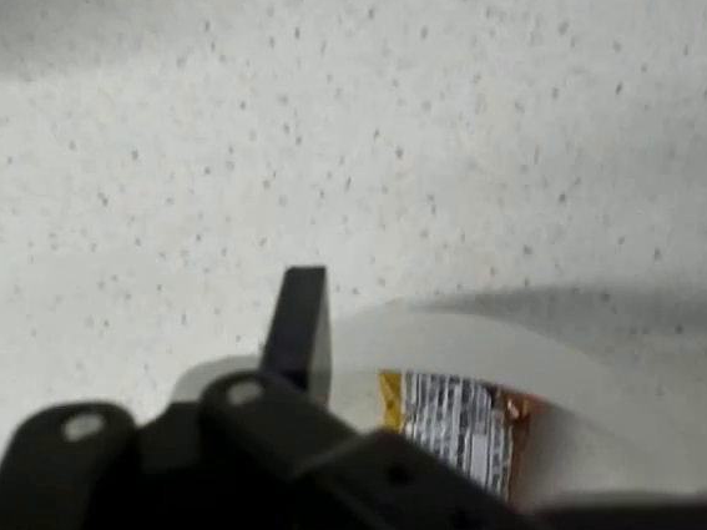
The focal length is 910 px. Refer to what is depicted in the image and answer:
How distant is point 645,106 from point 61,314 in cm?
21.3

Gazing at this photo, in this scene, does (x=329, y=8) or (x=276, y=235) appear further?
(x=276, y=235)

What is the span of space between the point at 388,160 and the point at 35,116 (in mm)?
119

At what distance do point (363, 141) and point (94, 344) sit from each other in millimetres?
129

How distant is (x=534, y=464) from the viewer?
291 mm

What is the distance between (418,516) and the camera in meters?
0.085

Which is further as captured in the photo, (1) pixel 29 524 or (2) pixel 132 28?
(2) pixel 132 28

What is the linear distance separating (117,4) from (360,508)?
0.760ft

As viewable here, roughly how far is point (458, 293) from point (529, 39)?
8.5 centimetres

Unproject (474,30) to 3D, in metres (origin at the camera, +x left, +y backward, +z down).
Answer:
(-0.035, -0.258, -0.068)

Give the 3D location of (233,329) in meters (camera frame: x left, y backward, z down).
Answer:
(0.041, -0.319, 0.022)

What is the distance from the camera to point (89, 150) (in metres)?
0.304

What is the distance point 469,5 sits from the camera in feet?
0.840

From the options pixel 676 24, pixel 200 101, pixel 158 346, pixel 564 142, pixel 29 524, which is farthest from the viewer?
pixel 158 346

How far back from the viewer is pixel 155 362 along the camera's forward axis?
0.332m

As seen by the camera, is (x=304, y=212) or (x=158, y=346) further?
(x=158, y=346)

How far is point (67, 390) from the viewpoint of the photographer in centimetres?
34.7

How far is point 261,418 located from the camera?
10.9 cm

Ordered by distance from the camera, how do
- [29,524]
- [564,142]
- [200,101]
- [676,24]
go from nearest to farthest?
[29,524] < [676,24] < [564,142] < [200,101]

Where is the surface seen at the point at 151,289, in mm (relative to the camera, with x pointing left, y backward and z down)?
(70, -321, 8)

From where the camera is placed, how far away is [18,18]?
0.956 ft

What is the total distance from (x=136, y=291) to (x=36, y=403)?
0.068 metres

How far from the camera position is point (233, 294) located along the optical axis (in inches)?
12.34
